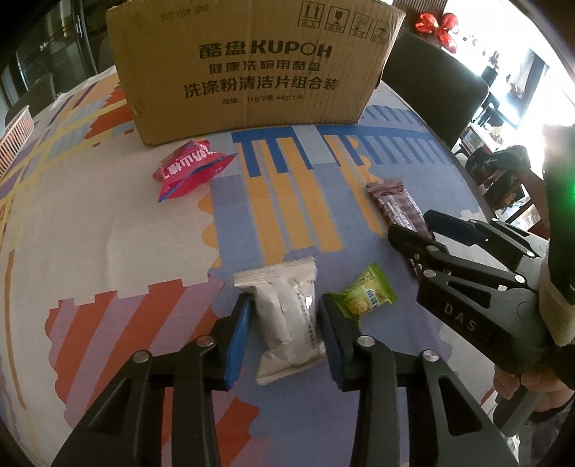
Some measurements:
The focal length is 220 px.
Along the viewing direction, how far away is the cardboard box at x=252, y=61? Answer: 12.4 centimeters.
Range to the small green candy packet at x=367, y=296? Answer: 12.4 centimeters.
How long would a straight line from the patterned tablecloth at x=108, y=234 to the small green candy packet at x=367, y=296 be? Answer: 19.6 centimeters.
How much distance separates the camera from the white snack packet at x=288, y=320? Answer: 10.6 centimeters.
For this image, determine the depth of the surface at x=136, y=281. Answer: 12.6 centimeters.
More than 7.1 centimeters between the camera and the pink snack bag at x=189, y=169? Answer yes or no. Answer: Yes.
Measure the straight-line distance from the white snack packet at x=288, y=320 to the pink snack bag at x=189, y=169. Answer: 10.6 centimeters.
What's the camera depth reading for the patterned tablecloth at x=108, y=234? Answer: 13.6 centimeters.
